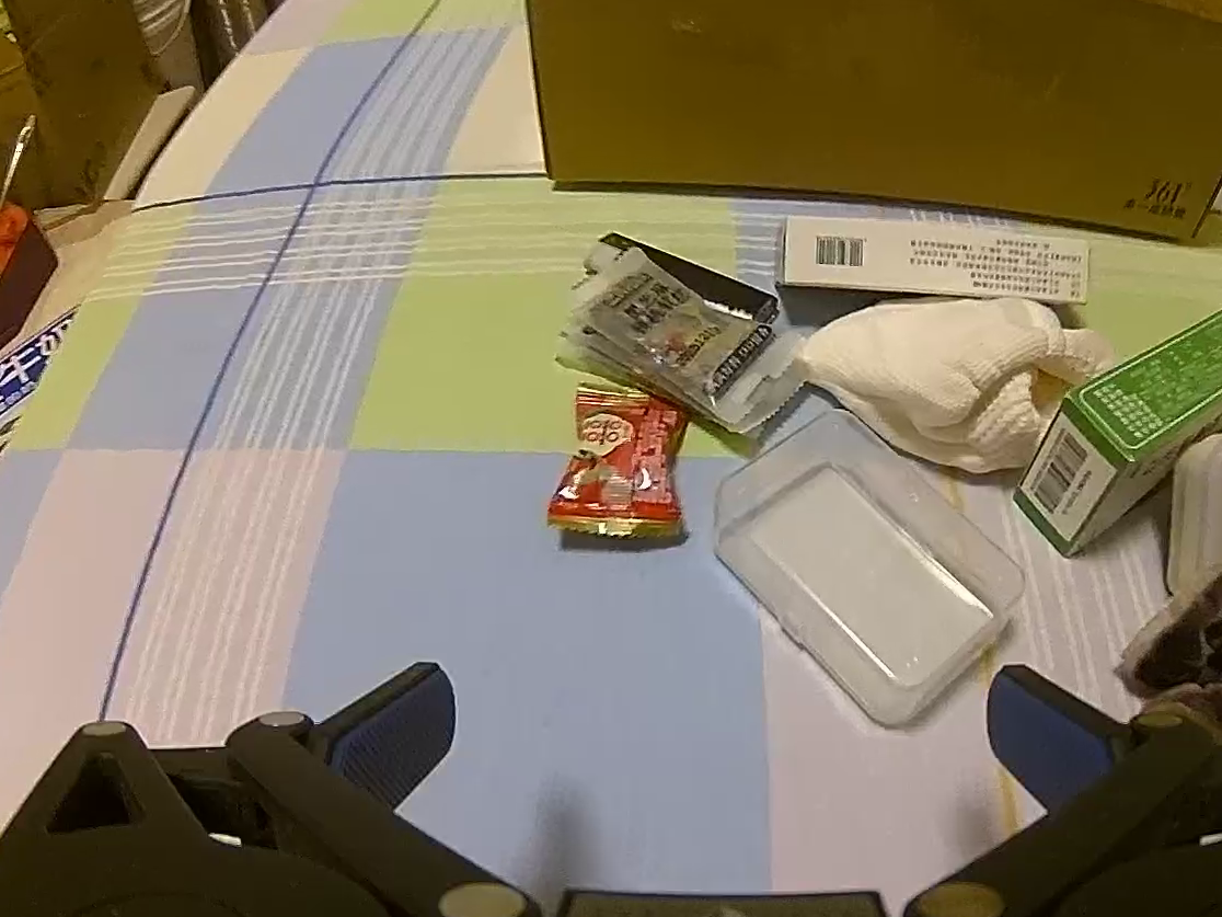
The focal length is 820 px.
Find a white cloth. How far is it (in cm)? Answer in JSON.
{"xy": [954, 375], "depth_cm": 25.1}
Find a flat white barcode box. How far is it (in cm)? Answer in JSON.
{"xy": [937, 260], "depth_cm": 30.0}
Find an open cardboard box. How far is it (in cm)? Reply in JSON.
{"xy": [888, 52], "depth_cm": 30.2}
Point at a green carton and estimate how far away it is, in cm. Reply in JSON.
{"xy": [1151, 424], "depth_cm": 22.6}
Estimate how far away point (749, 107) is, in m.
0.331
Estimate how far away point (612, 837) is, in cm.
20.7
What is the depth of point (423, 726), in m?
0.122
